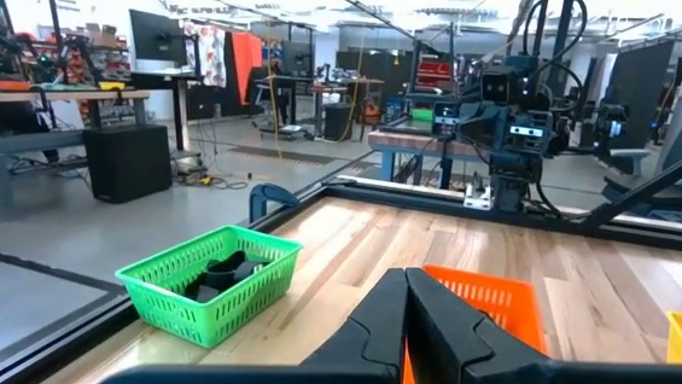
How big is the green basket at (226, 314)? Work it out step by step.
True size ≈ 16.1 cm
Opposite edges: (143, 317), (297, 253)
Size in the image = √((297 - 143)² + (317 - 253)²) = 167 px
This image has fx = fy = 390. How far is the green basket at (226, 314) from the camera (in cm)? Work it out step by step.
Distance from the camera = focal length · true size / size in the image = 390 · 16.1 / 167 = 37.6 cm
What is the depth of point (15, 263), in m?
2.207
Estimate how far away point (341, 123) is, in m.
5.323
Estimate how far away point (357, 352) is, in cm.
6.1
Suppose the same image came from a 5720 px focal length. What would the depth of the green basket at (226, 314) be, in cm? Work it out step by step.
Distance from the camera = focal length · true size / size in the image = 5720 · 16.1 / 167 = 551.4 cm
